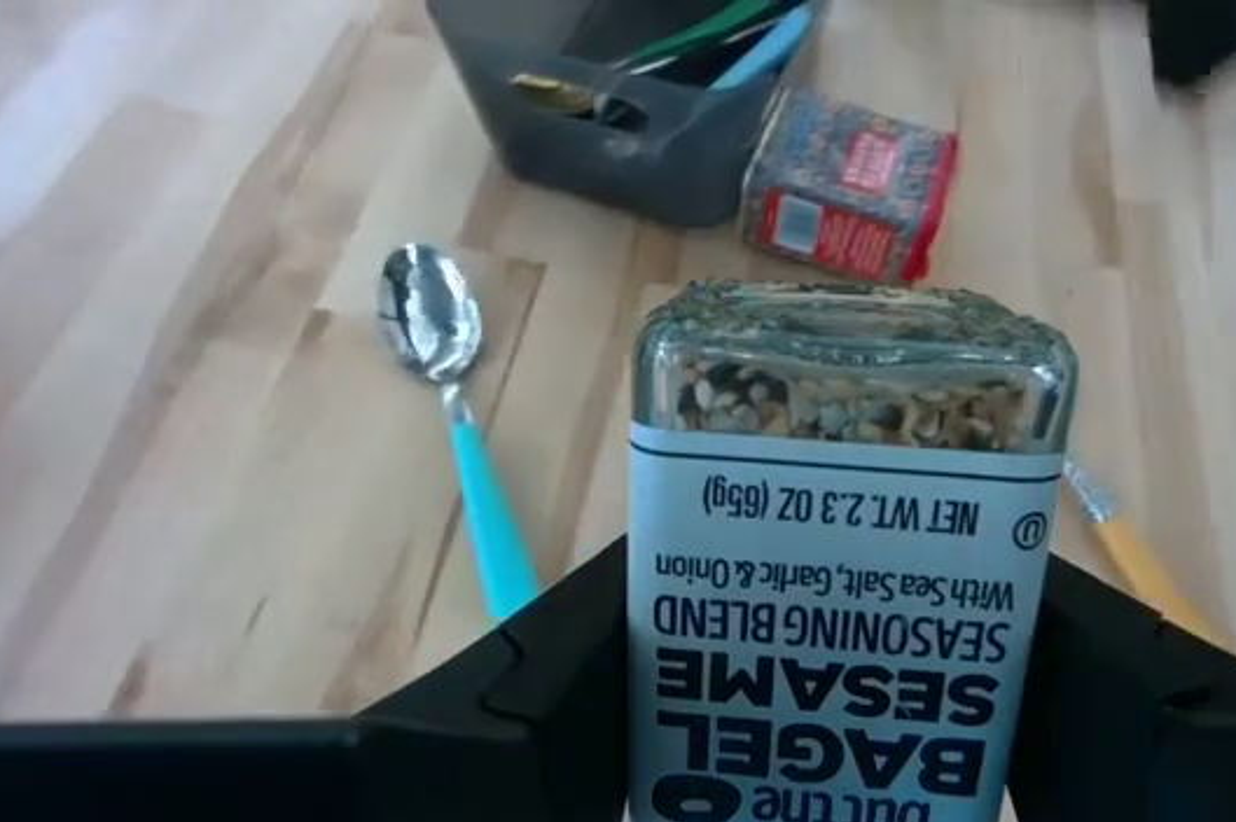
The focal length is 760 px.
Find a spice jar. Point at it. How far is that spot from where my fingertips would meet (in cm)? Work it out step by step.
Where the fingertips would meet: at (801, 559), depth ≈ 11.0 cm
Spice jar: at (851, 409), depth ≈ 6.7 cm
Forward = object depth - fingertip depth = 6.7 - 11.0 = -4.3 cm
Right of the fingertips ≈ 0.1 cm
Down from the fingertips ≈ -2.1 cm
Straight-line distance = √(forward² + right² + down²) = √((-4.3)² + 0.1² + (-2.1)²) = 4.8 cm
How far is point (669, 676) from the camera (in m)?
0.076
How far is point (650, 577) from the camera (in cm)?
7.4
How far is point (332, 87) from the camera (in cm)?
37.1
